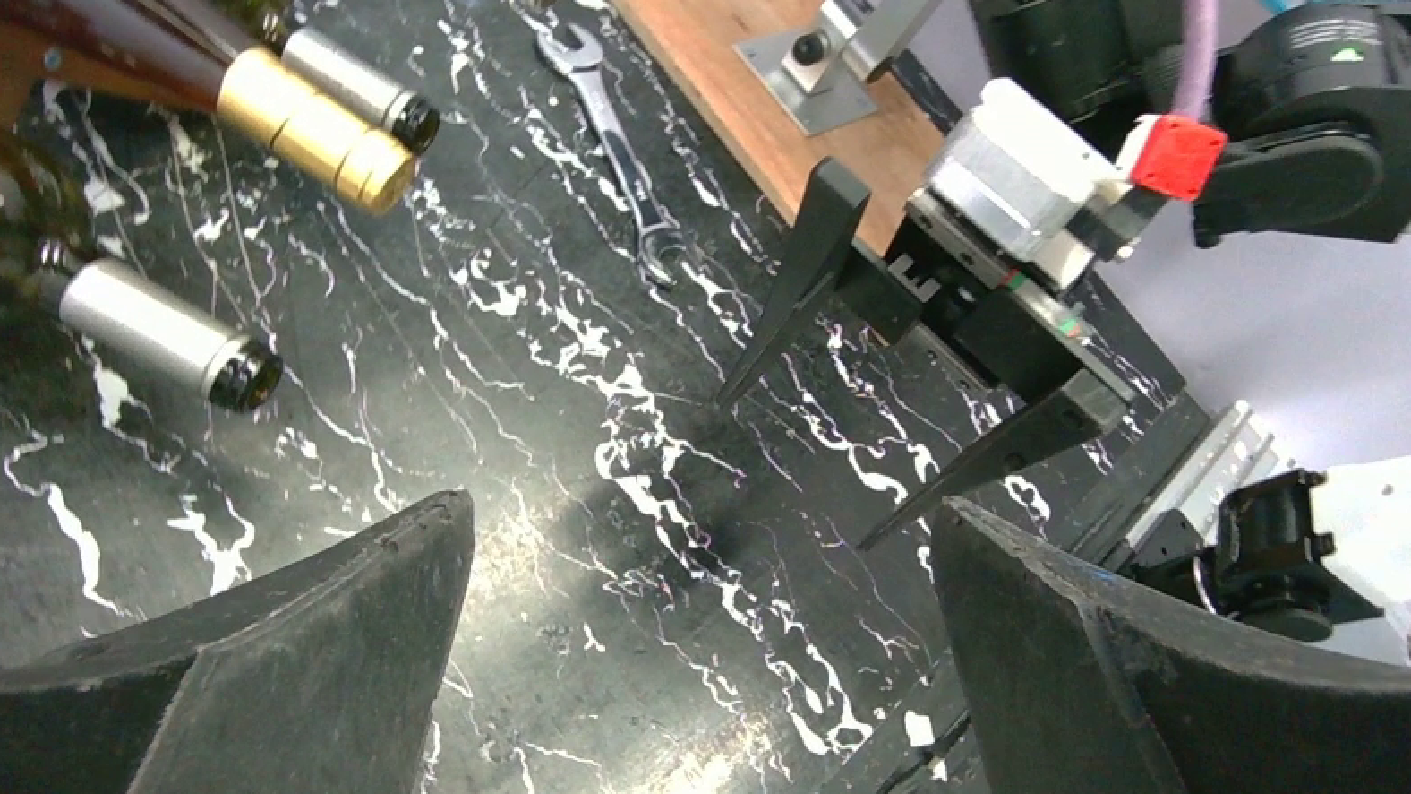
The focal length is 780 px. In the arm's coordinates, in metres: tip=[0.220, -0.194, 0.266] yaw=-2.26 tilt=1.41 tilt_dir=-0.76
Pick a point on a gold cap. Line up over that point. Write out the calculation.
Gold cap: pixel (348, 153)
Where the gripper would land: (474, 708)
Error right in the picture ≈ -0.094 m
Error up in the picture ≈ 0.161 m
Picture right, in the arm's axes = (cos(yaw), sin(yaw)) = (cos(-2.26), sin(-2.26)) = (-0.636, -0.772)
Picture up, in the arm's axes = (-sin(yaw), cos(yaw)) = (0.772, -0.636)
Move = error right × picture right + error up × picture up = -0.094 × (-0.636, -0.772) + 0.161 × (0.772, -0.636) = (0.184, -0.030) m
Goal = tip + move = (0.220, -0.194) + (0.184, -0.030) = (0.404, -0.224) m
Length of the move = √(0.184² + (-0.030)²) = 0.186 m
Lined up before the move (within 0.02 m)? 0.186 ≥ 0.02, so no
